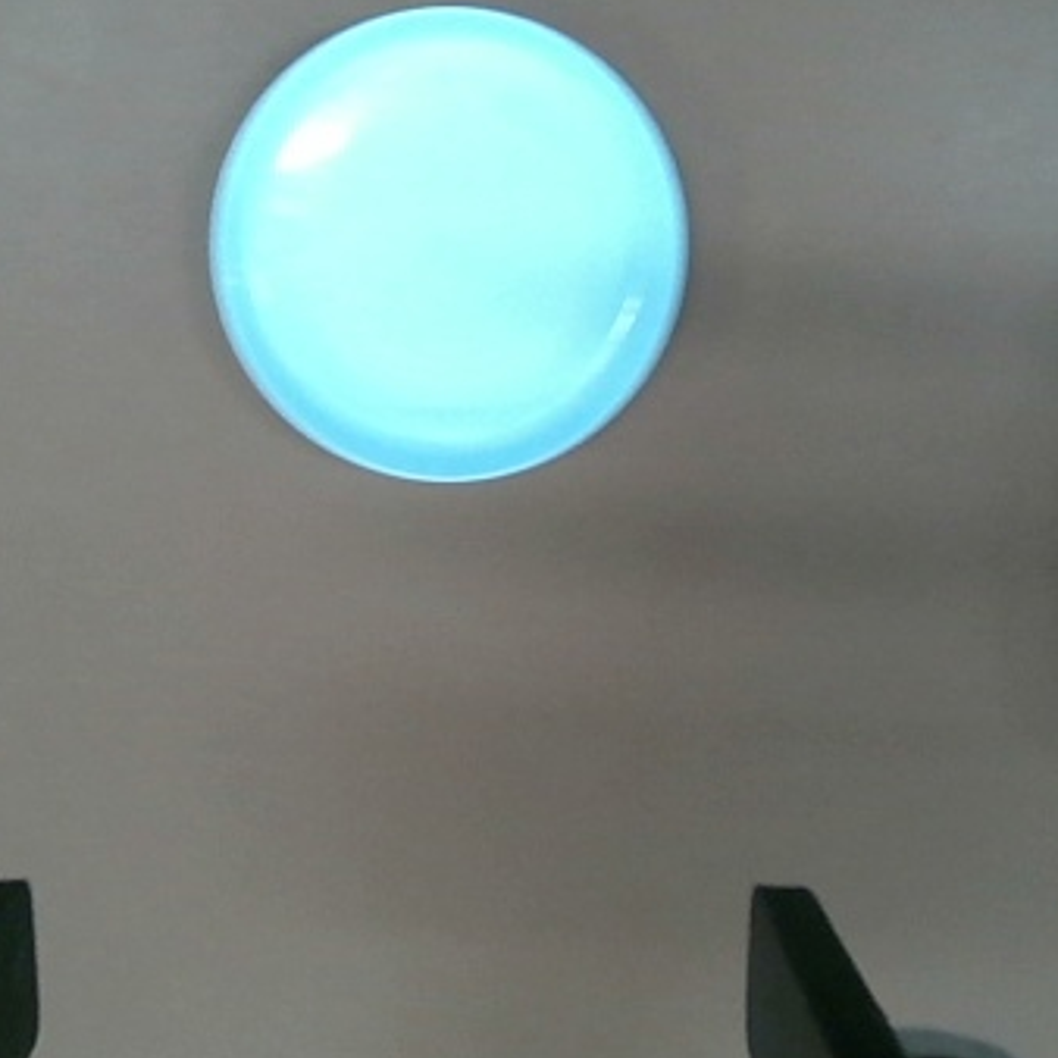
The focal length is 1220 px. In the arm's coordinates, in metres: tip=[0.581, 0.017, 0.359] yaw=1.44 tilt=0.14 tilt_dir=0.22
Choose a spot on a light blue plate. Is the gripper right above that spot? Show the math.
Light blue plate: pixel (446, 208)
Spot straight below the gripper: (402, 467)
Error right in the picture ≈ 0.021 m
Error up in the picture ≈ 0.105 m
Picture right, in the arm's axes = (cos(yaw), sin(yaw)) = (cos(1.44), sin(1.44)) = (0.130, 0.991)
Picture up, in the arm's axes = (-sin(yaw), cos(yaw)) = (-0.991, 0.130)
Move = error right * picture right + error up * picture up = 0.021 * (0.130, 0.991) + 0.105 * (-0.991, 0.130) = (-0.101, 0.034) m
New position = tip + move = (0.581, 0.017) + (-0.101, 0.034) = (0.480, 0.051) m
Distance to move = sqrt((-0.101)^2 + 0.034^2) = 0.107 m
Lined up (within 0.02 m)? 0.107 >= 0.02, so no
